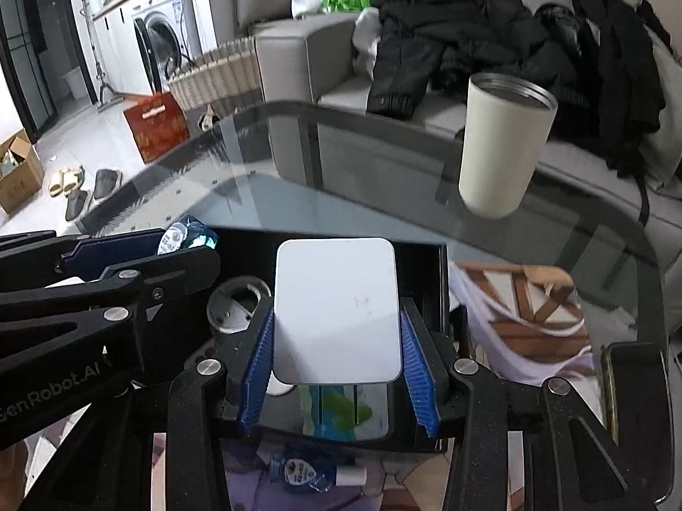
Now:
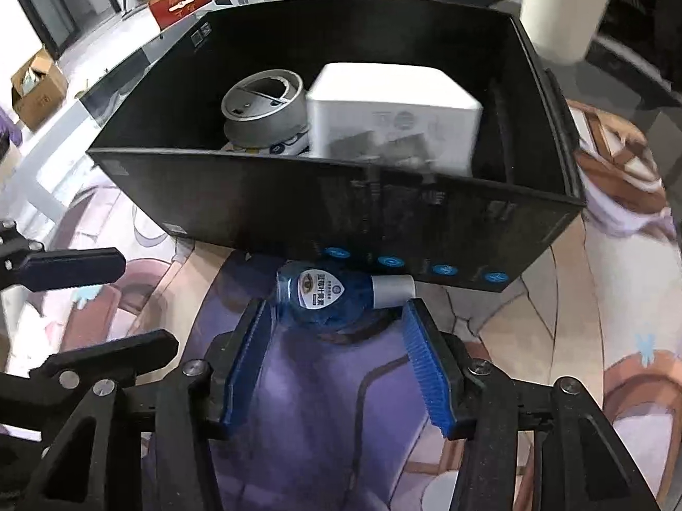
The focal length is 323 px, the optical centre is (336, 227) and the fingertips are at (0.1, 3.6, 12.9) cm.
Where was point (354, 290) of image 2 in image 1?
[322, 473]
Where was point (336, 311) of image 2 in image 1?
[309, 484]
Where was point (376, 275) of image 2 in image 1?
[339, 465]
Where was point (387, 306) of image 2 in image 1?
[345, 485]
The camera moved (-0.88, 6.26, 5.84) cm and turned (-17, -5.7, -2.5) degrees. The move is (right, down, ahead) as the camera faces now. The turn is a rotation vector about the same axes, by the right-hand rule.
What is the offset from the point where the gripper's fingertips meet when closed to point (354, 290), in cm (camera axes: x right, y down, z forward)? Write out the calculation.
Same point in image 1: (322, 473)
Lens distortion: too large to triangulate
Depth ≈ 12.2 cm
Right of the camera = (x - centre x) · depth / focal length = (354 - 336) · 12.2 / 323 = 0.7 cm
Down from the camera = (y - centre y) · depth / focal length = (290 - 227) · 12.2 / 323 = 2.4 cm
From the fingertips = (right, down, depth) - fingertips = (0.7, 2.4, 12.2) - (0.1, 3.6, 12.9) = (0.6, -1.2, -0.7) cm
If I closed now, would that point be between the fingertips? maybe
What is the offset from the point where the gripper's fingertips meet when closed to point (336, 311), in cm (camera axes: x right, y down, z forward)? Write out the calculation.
Same point in image 1: (309, 484)
Lens distortion: too large to triangulate
Depth ≈ 11.9 cm
Right of the camera = (x - centre x) · depth / focal length = (336 - 336) · 11.9 / 323 = 0.0 cm
Down from the camera = (y - centre y) · depth / focal length = (311 - 227) · 11.9 / 323 = 3.1 cm
From the fingertips = (right, down, depth) - fingertips = (0.0, 3.1, 11.9) - (0.1, 3.6, 12.9) = (-0.1, -0.5, -1.0) cm
If I closed now, would that point be between the fingertips? yes
